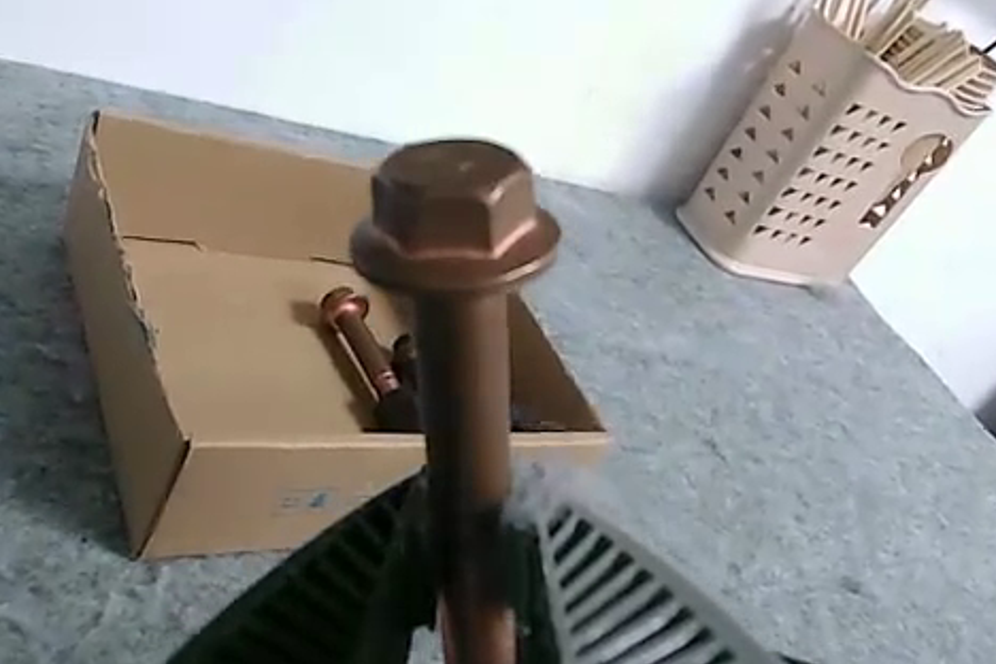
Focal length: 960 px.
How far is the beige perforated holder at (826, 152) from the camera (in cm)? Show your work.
Actual size ≈ 15.3 cm
Opposite edges: (757, 275), (892, 71)
Size in the image = √((892 − 757)² + (275 − 71)²) = 245 px
Distance = focal length × actual size / size in the image = 960 × 15.3 / 245 = 60.0 cm
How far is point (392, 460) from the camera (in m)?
0.285
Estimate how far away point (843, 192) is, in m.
0.636
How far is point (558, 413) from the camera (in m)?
0.364
